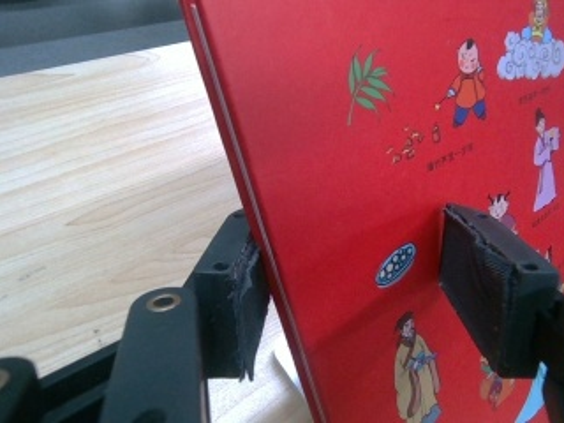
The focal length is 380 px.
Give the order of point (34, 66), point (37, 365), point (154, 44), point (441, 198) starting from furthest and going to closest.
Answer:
point (154, 44), point (34, 66), point (37, 365), point (441, 198)

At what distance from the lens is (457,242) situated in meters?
0.086

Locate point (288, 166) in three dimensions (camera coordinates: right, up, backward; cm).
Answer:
(0.1, 0.9, -7.3)

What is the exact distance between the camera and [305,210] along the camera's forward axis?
0.076 m

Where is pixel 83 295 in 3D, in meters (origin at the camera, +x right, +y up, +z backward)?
(-0.117, -0.050, -0.237)

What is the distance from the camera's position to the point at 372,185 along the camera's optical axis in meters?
0.083

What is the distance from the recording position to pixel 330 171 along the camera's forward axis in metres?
0.077

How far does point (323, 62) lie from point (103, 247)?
0.750ft

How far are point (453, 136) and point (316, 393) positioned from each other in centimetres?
6.9

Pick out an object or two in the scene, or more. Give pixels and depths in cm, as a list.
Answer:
- red book (383, 133): 8.2 cm

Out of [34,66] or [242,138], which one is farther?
[34,66]

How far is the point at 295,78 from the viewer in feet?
0.231

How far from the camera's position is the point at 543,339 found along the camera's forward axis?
65 mm

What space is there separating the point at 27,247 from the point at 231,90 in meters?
0.244

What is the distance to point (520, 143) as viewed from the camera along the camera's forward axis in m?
0.113

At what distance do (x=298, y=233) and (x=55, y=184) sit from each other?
267 millimetres

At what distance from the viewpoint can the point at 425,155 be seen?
3.48 inches

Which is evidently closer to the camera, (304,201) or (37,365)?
(304,201)
